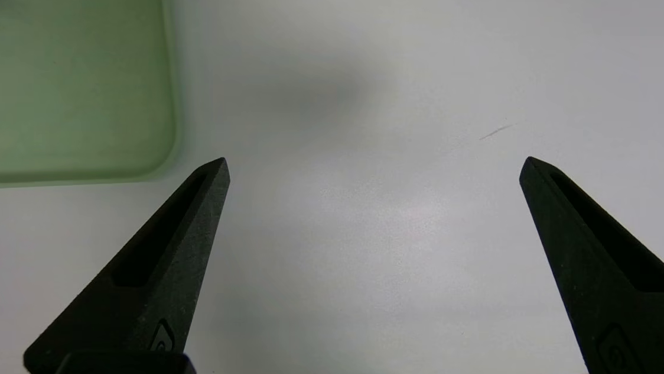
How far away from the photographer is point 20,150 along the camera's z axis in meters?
0.240

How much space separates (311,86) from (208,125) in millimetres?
69

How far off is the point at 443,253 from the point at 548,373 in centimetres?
13.1

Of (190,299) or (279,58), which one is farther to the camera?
(279,58)

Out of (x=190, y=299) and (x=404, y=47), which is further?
(x=404, y=47)

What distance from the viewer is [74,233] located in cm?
25.3

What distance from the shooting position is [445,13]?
0.767ft

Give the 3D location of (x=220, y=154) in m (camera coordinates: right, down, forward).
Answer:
(-0.071, -0.021, 0.246)

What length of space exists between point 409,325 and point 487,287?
61 millimetres

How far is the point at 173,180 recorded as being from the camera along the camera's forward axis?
248 millimetres

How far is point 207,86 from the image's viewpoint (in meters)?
0.237

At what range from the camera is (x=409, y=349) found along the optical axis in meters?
0.278

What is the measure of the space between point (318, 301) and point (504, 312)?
135 millimetres

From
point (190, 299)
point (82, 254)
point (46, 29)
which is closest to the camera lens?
point (190, 299)

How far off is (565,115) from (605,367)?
215 millimetres

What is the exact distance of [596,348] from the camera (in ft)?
0.259

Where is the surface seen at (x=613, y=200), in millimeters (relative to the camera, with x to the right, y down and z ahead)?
(196, 10, 260)

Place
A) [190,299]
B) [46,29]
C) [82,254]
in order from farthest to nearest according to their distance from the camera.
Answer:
[82,254] > [46,29] > [190,299]

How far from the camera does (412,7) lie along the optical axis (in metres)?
0.233

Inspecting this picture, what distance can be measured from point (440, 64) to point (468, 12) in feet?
0.115

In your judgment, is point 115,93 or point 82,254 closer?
point 115,93

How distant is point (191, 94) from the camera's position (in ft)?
0.782

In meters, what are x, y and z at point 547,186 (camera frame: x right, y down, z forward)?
(0.058, 0.000, 0.101)
